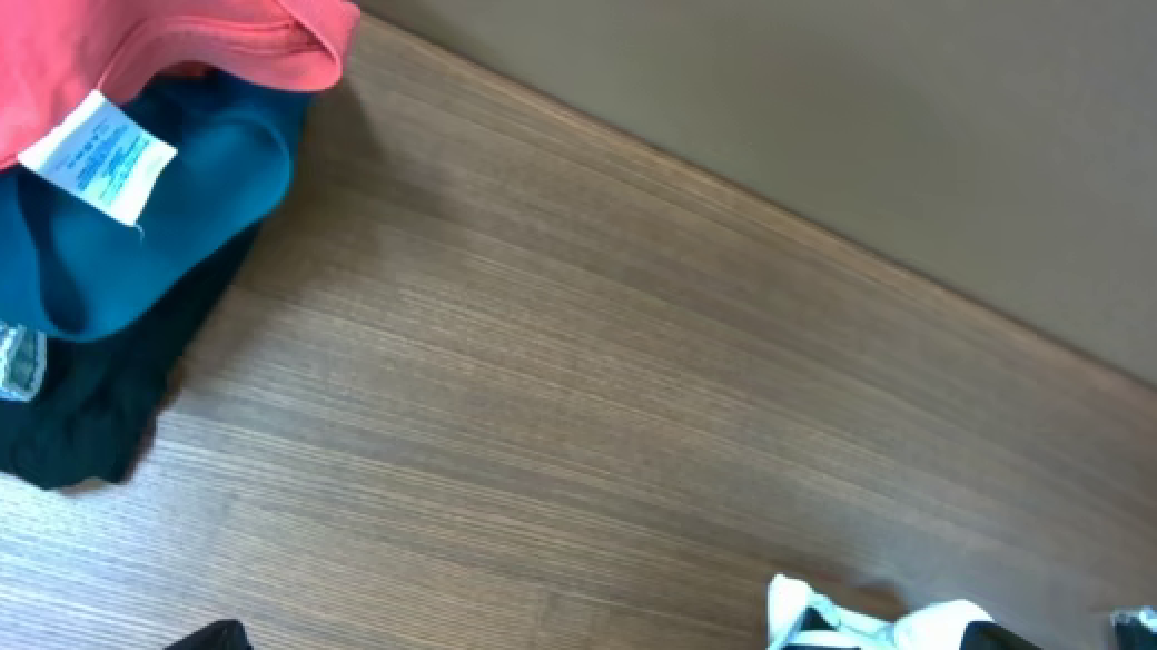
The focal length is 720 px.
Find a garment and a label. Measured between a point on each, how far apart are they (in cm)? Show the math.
Garment: pixel (10, 65), depth ≈ 22.6 cm
Label: pixel (99, 156), depth ≈ 24.9 cm
Offset in the image plane ≈ 2.4 cm
Depth offset = 24.9 - 22.6 = 2.3 cm
Total distance = √(offset in the image plane² + depth offset²) = √(2.4² + 2.3²) = 3.3 cm
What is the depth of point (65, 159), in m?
0.241
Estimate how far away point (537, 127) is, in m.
0.441
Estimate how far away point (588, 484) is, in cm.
40.6
